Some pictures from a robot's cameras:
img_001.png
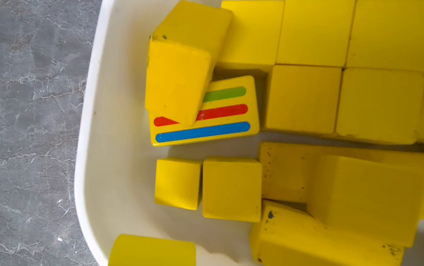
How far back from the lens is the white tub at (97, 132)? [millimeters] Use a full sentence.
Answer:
The z-distance from the camera to the white tub at (97, 132) is 122 mm.
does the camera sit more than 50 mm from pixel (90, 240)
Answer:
Yes
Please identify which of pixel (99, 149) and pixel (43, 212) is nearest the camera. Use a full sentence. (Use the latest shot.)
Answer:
Of pixel (99, 149) and pixel (43, 212), the camera is closer to pixel (99, 149).
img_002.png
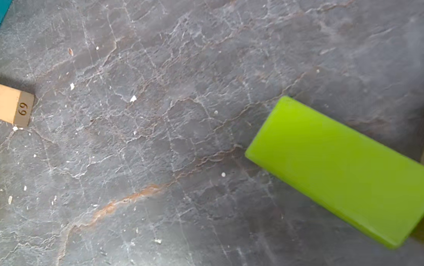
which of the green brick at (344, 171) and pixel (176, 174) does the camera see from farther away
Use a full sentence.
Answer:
Comparing how far the green brick at (344, 171) and pixel (176, 174) are from the camera, the farther is pixel (176, 174).
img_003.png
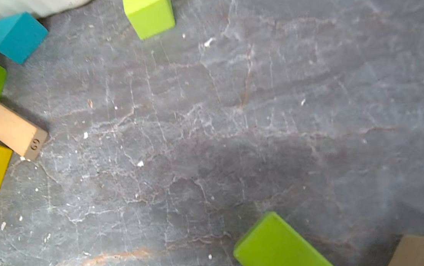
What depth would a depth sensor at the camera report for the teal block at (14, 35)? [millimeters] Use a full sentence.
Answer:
The teal block at (14, 35) sits 191 mm from the camera.
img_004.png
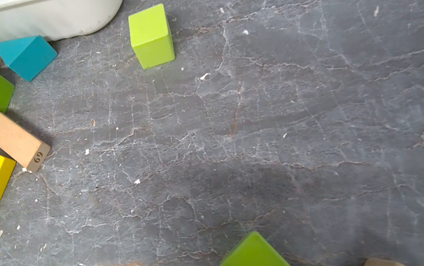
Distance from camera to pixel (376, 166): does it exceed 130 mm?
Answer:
Yes
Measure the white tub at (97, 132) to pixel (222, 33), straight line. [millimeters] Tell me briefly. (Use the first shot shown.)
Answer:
Straight-line distance, the white tub at (97, 132) to pixel (222, 33): 76 mm.
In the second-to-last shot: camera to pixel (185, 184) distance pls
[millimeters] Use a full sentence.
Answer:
Pixel (185, 184) has a depth from the camera of 172 mm.
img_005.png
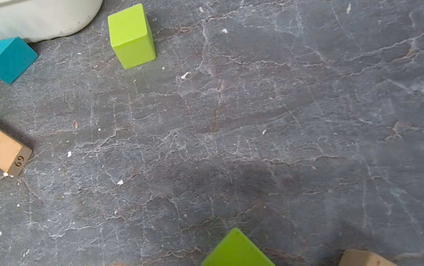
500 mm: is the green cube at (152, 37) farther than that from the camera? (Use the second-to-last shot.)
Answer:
No
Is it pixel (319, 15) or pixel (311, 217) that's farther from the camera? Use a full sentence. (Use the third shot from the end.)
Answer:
Between pixel (319, 15) and pixel (311, 217), the one lying at greater depth is pixel (319, 15).
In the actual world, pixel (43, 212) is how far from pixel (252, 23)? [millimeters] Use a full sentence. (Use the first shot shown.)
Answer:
Pixel (43, 212) and pixel (252, 23) sit about 189 mm from each other.
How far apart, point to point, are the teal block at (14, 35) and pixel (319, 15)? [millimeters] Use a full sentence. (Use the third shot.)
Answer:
The real-world distance between the teal block at (14, 35) and pixel (319, 15) is approximately 233 mm.
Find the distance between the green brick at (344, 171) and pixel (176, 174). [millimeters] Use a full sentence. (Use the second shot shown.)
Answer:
The estimated distance from pixel (176, 174) to the green brick at (344, 171) is 81 mm.
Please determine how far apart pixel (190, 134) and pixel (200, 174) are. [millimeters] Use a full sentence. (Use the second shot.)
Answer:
As the crow flies, pixel (190, 134) to pixel (200, 174) is 23 mm.
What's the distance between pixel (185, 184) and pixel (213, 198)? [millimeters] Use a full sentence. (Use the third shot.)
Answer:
Pixel (185, 184) and pixel (213, 198) are 20 mm apart.
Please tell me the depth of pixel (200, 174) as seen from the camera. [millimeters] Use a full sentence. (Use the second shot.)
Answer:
The camera sees pixel (200, 174) at a depth of 151 mm.
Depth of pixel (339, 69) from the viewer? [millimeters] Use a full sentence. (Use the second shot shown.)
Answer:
Pixel (339, 69) has a depth from the camera of 146 mm.
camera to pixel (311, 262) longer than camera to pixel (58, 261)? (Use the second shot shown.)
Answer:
No
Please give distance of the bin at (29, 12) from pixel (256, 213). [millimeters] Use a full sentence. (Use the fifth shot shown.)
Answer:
The bin at (29, 12) and pixel (256, 213) are 227 mm apart.
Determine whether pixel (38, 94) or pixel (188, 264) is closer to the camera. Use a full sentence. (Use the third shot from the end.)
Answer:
Looking at pixel (38, 94) and pixel (188, 264), the camera sits closer to pixel (188, 264).
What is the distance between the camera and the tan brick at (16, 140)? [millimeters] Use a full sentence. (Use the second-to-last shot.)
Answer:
The camera is separated from the tan brick at (16, 140) by 191 mm.
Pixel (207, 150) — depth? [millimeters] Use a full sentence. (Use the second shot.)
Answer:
The z-distance from the camera to pixel (207, 150) is 152 mm.
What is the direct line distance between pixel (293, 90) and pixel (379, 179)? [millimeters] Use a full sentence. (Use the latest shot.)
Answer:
As the crow flies, pixel (293, 90) to pixel (379, 179) is 73 mm.
